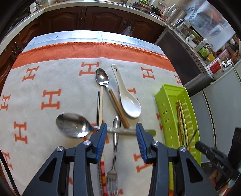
[request] Give the depth of the large steel spoon at [72, 125] relative to the camera. Give it in mm. Answer in a sentence.
[reply] From the lens, the large steel spoon at [72, 125] is about 134 mm away.
[request] Give me the depth of the steel fork at [115, 144]. Give it in mm. Answer in a sentence.
[reply] The z-distance from the camera to the steel fork at [115, 144] is 159 mm.
[request] How far are the surface at [188, 68] and the cloth-covered desk at [45, 78] from each other, in mm? Answer in a sentence.
[reply] The vector from the surface at [188, 68] to the cloth-covered desk at [45, 78] has a length of 813 mm.
[request] From this vantage point, how far off is the white ceramic spoon at [129, 102], in mm? Answer in a sentence.
[reply] From the viewpoint of this photo, the white ceramic spoon at [129, 102] is 200 mm away.
[request] What's the range from the camera to the cloth-covered desk at [45, 78], in mm? Answer in a sentence.
[reply] From the lens, the cloth-covered desk at [45, 78] is about 161 mm away.
[request] Distance of the surface at [177, 118] from camera < 97 mm? Reply YES or NO.
[reply] NO.
